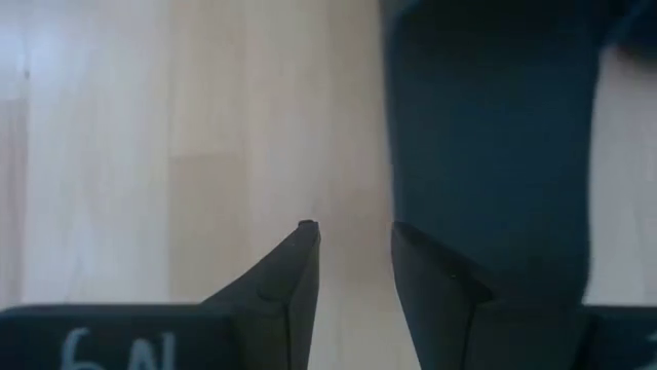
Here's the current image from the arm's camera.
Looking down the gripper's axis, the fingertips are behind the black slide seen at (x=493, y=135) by 7 centimetres.
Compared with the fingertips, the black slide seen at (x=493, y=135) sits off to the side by 7 centimetres right.
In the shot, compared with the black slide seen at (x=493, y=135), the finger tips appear lower.
